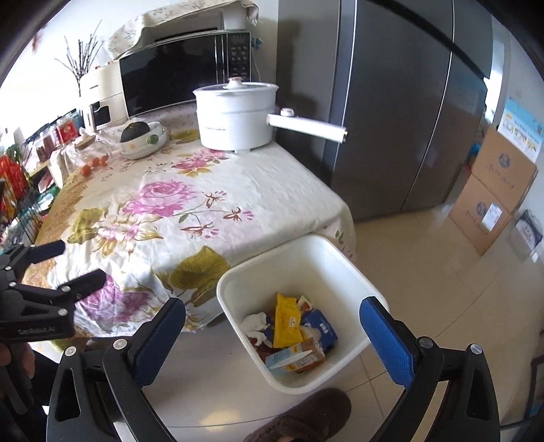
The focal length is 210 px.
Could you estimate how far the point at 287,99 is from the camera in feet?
2.362

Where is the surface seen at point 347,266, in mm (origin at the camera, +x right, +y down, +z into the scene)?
(128, 47, 348)

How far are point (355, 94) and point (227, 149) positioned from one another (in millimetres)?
355

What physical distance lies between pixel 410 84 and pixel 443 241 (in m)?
0.708

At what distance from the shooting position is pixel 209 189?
0.402 m

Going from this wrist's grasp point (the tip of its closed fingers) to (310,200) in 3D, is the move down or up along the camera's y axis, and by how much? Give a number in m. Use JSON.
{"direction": "up", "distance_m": 0.109}

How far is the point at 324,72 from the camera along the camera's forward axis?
0.430m

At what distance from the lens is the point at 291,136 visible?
0.774 m

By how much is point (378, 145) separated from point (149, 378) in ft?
2.186

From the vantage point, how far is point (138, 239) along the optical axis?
11.98 inches

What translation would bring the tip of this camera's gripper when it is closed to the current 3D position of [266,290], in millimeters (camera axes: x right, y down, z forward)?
(-17, 71, 302)

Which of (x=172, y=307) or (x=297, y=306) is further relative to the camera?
(x=297, y=306)

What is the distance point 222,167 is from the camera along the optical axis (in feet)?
1.530

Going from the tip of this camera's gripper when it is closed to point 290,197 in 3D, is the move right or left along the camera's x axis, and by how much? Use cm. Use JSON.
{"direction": "right", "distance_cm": 3.0}

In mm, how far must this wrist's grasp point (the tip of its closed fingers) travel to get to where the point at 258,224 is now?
213

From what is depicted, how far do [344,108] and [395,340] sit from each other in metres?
0.514

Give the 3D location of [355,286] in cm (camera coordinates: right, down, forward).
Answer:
(14.4, 8.4, 34.4)

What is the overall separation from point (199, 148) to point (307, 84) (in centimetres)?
40.4

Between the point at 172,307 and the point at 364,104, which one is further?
the point at 364,104

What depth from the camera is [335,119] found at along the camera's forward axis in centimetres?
46.6

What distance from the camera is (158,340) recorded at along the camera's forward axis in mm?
76

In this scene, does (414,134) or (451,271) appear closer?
(414,134)

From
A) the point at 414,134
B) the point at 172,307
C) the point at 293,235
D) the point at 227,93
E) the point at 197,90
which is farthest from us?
the point at 414,134

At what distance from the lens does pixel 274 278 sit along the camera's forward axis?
0.414 meters

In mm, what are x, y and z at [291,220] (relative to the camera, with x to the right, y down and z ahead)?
(29, -31, 344)

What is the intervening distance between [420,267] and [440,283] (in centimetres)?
11.1

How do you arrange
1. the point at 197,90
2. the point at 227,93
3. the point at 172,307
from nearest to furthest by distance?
the point at 172,307
the point at 227,93
the point at 197,90
